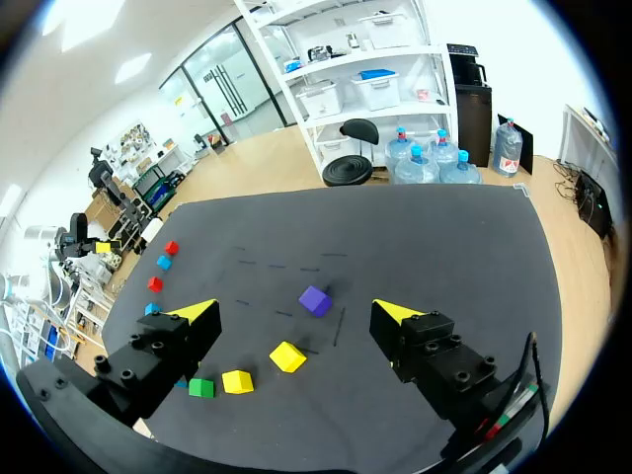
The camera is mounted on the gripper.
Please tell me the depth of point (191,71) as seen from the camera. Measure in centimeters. 294.7
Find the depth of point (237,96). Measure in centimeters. 331.6
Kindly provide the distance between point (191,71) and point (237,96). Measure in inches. 52.7
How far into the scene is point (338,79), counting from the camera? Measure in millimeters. 1416
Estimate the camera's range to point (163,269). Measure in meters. 0.521
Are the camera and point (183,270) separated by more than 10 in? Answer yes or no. yes
